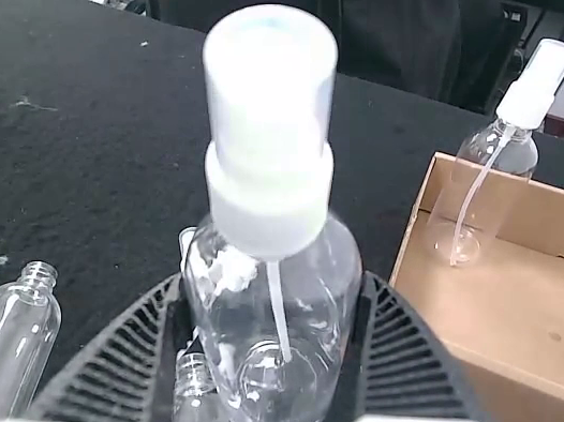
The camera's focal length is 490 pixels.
(1) When you look at this photo, can you tell me which of the two, the spot at pixel column 223, row 45 or the spot at pixel column 509, row 404, is positioned farther away from the camera that took it?
a: the spot at pixel column 509, row 404
b: the spot at pixel column 223, row 45
Solution: a: the spot at pixel column 509, row 404
(2) Is the spot at pixel column 392, row 239 less than 700 millimeters out from the lens?
a: Yes
b: No
Solution: a: Yes
(3) Pick the farther one: the spot at pixel column 71, row 193 or the spot at pixel column 169, row 68.
a: the spot at pixel column 169, row 68
b: the spot at pixel column 71, row 193
Solution: a: the spot at pixel column 169, row 68
(4) Q: distance between the spot at pixel column 379, row 108 and the spot at pixel column 368, row 122?
a: 22 millimeters
b: 41 millimeters
Solution: a: 22 millimeters
(5) what depth is the spot at pixel column 368, row 122 at
a: 406 millimeters
b: 759 millimeters
Solution: a: 406 millimeters
(6) please estimate depth for the spot at pixel column 379, row 108
a: 420 millimeters
b: 104 millimeters
c: 208 millimeters
Solution: a: 420 millimeters
